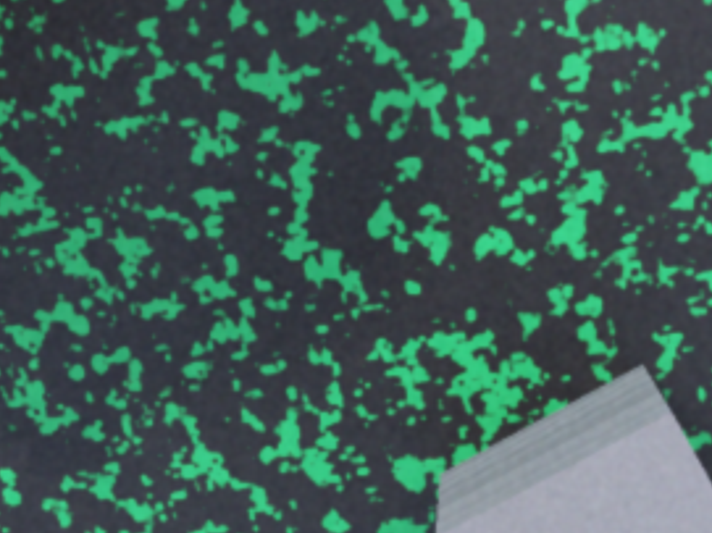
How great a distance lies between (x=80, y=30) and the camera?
0.649 ft

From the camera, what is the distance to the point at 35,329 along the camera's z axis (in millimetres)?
208

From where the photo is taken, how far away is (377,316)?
201 mm

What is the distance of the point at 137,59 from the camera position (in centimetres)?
19.8

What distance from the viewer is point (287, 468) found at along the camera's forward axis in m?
0.208

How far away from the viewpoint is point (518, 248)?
196mm
